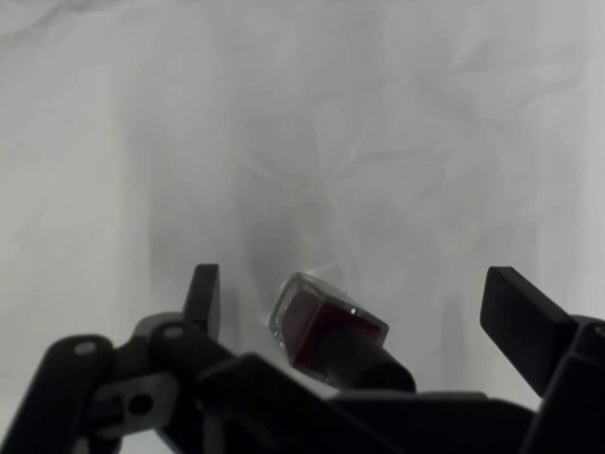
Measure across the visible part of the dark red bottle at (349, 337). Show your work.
Actual size ~ 2.8 cm
Opposite edges: (325, 383), (364, 310)
Size in pixels = sqrt((364 - 325)**2 + (383 - 310)**2) = 83 px
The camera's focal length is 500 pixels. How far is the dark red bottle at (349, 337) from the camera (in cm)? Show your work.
Distance from the camera = focal length * actual size / size in pixels = 500 * 2.8 / 83 = 16.9 cm
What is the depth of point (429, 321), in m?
0.214
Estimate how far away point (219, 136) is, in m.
0.196
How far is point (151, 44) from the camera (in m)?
0.190
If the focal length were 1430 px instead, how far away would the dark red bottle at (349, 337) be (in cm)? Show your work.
Distance from the camera = focal length * actual size / size in pixels = 1430 * 2.8 / 83 = 48.2 cm
